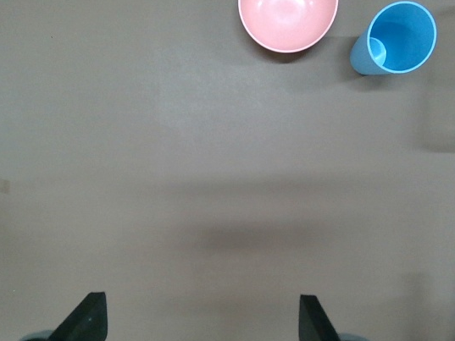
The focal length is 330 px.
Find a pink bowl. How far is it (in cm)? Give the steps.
Location: (286, 13)
Edges: (240, 15), (335, 15)
Apparent size = 335 - 240 = 95 px
True size ~ 13.0 cm
Distance = focal length * true size / apparent size = 330 * 13.0 / 95 = 45.2 cm
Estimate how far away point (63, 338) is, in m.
0.11
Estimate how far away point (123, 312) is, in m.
0.59
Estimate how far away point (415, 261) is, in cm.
55.3
